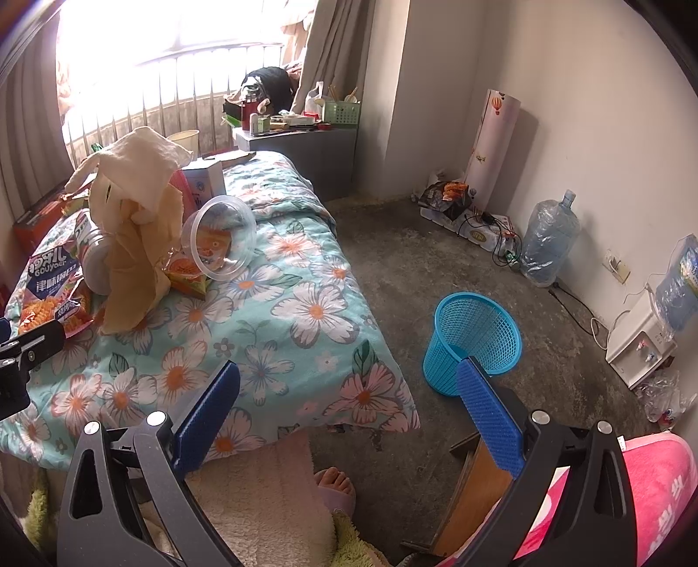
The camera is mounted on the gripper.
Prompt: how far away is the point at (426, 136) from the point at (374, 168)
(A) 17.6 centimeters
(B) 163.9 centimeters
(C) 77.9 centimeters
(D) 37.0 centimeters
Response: D

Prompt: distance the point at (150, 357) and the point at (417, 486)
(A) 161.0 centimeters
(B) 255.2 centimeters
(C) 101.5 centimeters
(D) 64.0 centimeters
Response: D

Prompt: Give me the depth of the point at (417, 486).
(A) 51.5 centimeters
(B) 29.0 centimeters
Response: A

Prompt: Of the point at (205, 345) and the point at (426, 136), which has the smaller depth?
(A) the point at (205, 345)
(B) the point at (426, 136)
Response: A

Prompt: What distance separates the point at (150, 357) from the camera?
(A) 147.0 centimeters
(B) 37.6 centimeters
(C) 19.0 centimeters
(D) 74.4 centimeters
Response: C

